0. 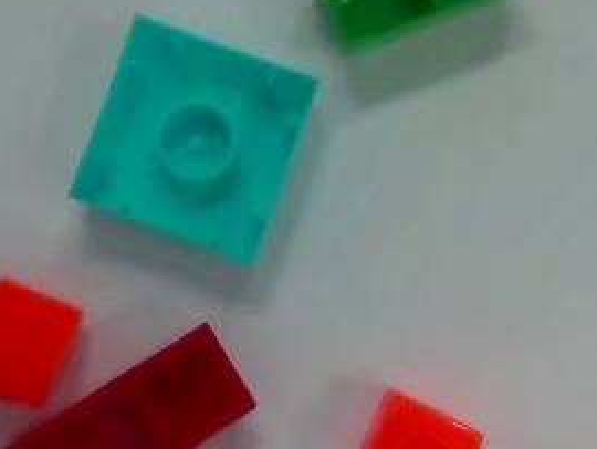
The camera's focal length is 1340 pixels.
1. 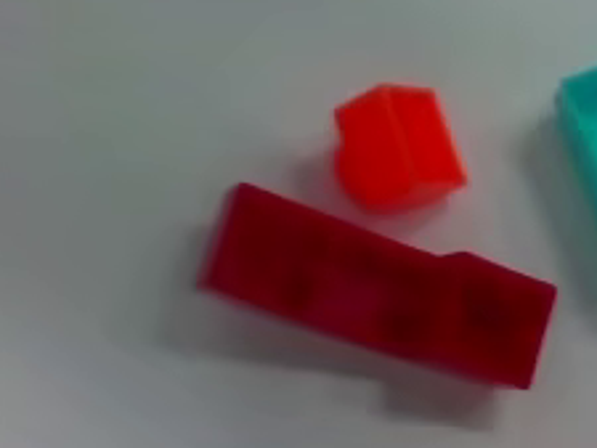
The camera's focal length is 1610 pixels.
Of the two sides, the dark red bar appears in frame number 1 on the right.
